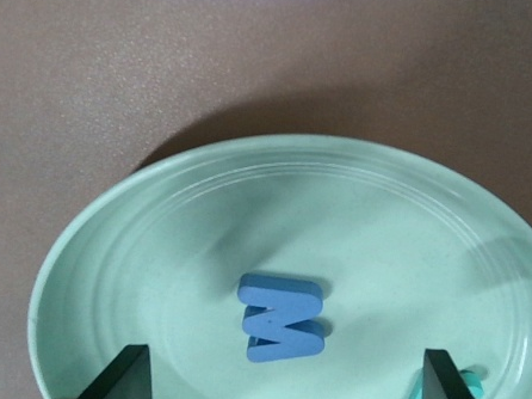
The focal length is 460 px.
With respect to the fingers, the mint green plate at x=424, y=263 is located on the right.
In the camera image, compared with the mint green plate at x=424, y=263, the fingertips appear lower.
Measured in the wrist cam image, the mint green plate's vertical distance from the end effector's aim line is 3.7 centimeters up.
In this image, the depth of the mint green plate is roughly 17.3 centimeters.
